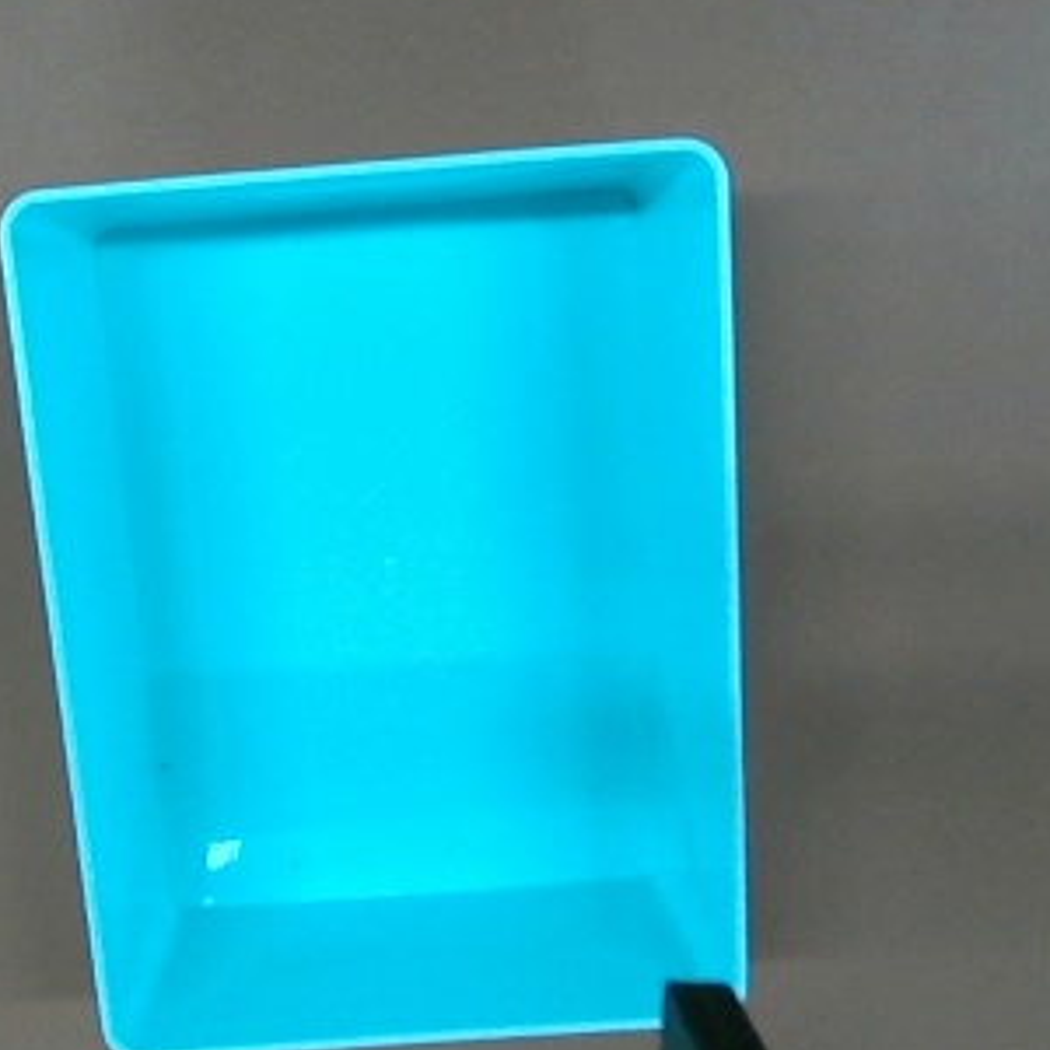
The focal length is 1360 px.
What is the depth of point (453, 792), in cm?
57.8
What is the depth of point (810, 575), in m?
0.565
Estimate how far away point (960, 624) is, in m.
0.568
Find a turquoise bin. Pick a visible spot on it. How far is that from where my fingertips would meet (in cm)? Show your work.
Where the fingertips would meet: at (276, 1009), depth ~ 16.4 cm
Turquoise bin: at (376, 425), depth ~ 55.0 cm
Forward = object depth - fingertip depth = 55.0 - 16.4 = 38.6 cm
Right of the fingertips ~ 1.5 cm
Down from the fingertips ~ -9.7 cm
Straight-line distance = sqrt(forward**2 + right**2 + down**2) = sqrt(38.6**2 + 1.5**2 + (-9.7)**2) = 39.8 cm
